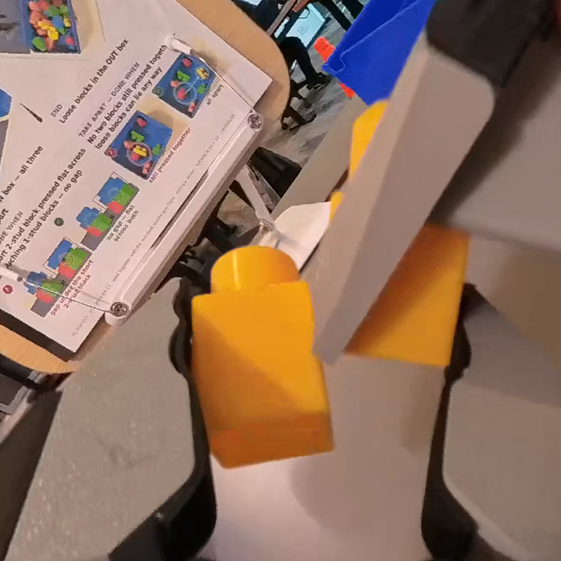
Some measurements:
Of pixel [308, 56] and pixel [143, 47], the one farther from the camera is pixel [308, 56].
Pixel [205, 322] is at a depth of 0.113 metres.
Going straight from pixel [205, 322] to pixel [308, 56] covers 5.431 metres.
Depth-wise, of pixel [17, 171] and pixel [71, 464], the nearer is pixel [71, 464].
